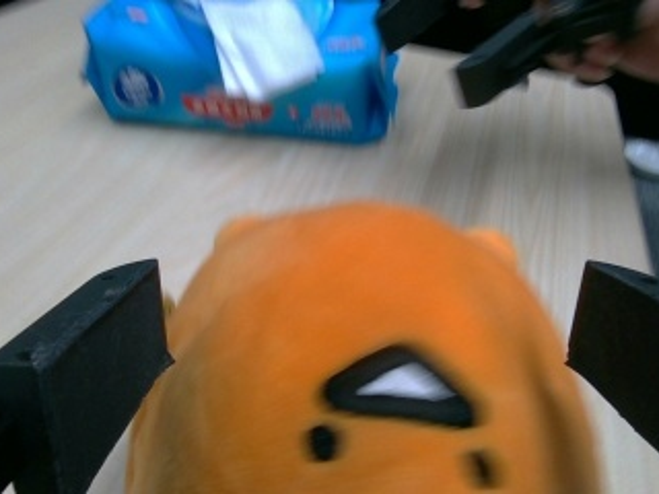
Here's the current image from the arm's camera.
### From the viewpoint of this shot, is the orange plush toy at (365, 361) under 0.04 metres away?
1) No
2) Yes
1) No

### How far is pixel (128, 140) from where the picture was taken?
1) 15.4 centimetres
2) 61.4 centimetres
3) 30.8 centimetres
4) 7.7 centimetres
3) 30.8 centimetres

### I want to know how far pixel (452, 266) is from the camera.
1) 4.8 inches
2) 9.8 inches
1) 4.8 inches

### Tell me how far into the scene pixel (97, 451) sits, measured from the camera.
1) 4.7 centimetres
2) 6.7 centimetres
2) 6.7 centimetres

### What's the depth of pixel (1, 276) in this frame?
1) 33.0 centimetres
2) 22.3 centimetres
2) 22.3 centimetres

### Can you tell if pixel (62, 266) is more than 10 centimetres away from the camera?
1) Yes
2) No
1) Yes

